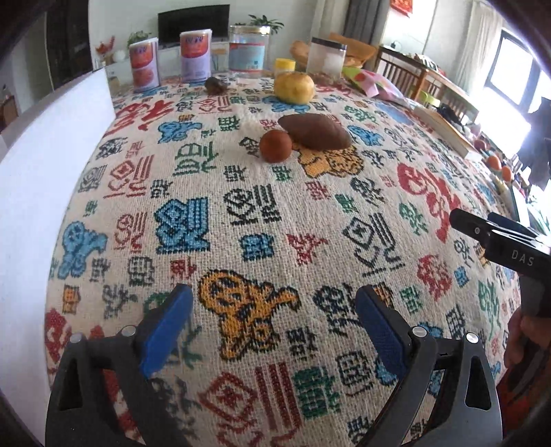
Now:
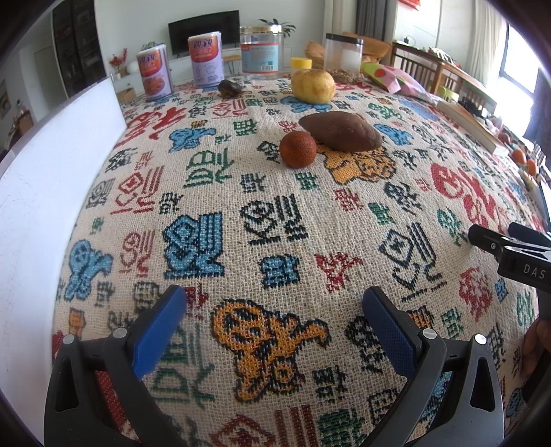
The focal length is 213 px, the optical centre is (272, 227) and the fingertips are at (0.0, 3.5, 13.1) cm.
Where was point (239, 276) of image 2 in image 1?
[222, 251]
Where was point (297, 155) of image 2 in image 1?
[274, 151]
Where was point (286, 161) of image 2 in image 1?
[264, 156]
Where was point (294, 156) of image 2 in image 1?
[272, 152]
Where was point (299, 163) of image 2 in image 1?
[276, 158]
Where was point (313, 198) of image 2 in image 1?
[287, 188]
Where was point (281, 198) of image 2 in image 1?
[259, 187]
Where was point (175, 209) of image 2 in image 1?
[165, 194]
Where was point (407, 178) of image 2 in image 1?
[373, 175]
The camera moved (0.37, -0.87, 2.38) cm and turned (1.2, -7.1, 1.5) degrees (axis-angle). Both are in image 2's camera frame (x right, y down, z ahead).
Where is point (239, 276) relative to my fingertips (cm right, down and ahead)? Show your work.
Same point in image 1: (222, 251)
Lens distortion: small
Without the rotation = (222, 251) rotated by (-1.2, 7.1, -1.5) degrees = (250, 256)
Shift in y = 256 - 276 = -20 px
Pixels from centre = 256 - 227 = 29 px
Depth = (focal length · move down - pixels from centre · move ahead) / shift = (213 · (-0.87) - 29 · 2.38) / (-20) = (-185.31 - 69.02) / (-20) = -254.33 / (-20) = 12.7 cm
Right of the camera ≈ -2.1 cm
Down from the camera ≈ 3.0 cm
From the fingertips = (right, down, depth) - fingertips = (-2.1, 3.0, 12.7) - (0.0, 3.5, 13.1) = (-2.1, -0.5, -0.4) cm
Would the fingertips close on that exact spot? maybe
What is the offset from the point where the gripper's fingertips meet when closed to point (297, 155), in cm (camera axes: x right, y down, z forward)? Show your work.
Same point in image 1: (274, 151)
Lens distortion: small
Without the rotation = (274, 151) rotated by (-1.2, 7.1, -1.5) degrees = (299, 155)
Shift in x = 299 - 297 = 2 px, too small to triangulate
Depth ≈ 16.2 cm
Right of the camera ≈ 1.9 cm
Down from the camera ≈ -5.7 cm
From the fingertips = (right, down, depth) - fingertips = (1.9, -5.7, 16.2) - (0.0, 3.5, 13.1) = (1.9, -9.2, 3.1) cm
Would the fingertips close on that exact spot? no
